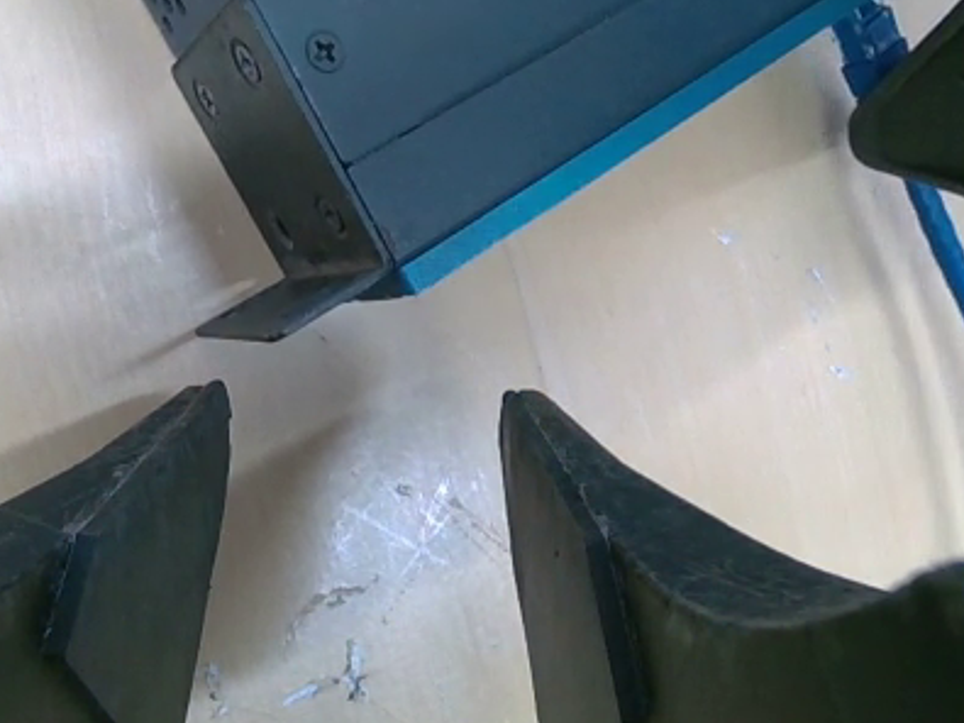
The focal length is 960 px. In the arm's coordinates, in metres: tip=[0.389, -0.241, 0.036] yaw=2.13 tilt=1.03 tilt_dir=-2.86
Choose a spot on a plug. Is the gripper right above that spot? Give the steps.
Plug: pixel (870, 45)
Where the gripper would land: (321, 403)
Offset right in the image ≈ 0.116 m
Offset up in the image ≈ 0.075 m
Image right, in the arm's axes = (cos(yaw), sin(yaw)) = (cos(2.13), sin(2.13)) = (-0.531, 0.848)
Image up, in the arm's axes = (-sin(yaw), cos(yaw)) = (-0.848, -0.531)
Move = offset right * image right + offset up * image up = 0.116 * (-0.531, 0.848) + 0.075 * (-0.848, -0.531) = (-0.125, 0.059) m
Target = tip + move = (0.389, -0.241) + (-0.125, 0.059) = (0.264, -0.182) m
Length of the move = sqrt((-0.125)^2 + 0.059^2) = 0.138 m
Lined up (within 0.02 m)? 0.138 >= 0.02, so no
